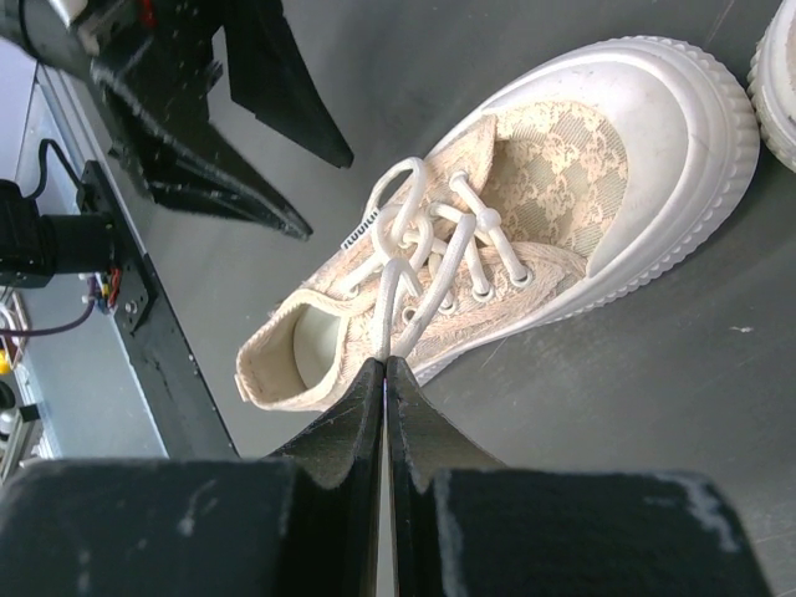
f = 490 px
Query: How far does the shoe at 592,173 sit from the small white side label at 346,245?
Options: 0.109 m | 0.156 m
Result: 0.109 m
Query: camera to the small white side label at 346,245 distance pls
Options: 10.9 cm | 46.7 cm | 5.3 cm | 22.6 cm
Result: 22.6 cm
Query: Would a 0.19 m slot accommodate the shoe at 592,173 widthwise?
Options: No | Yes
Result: Yes
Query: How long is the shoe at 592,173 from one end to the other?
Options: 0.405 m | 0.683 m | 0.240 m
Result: 0.240 m
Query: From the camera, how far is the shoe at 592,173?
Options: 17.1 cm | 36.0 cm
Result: 17.1 cm
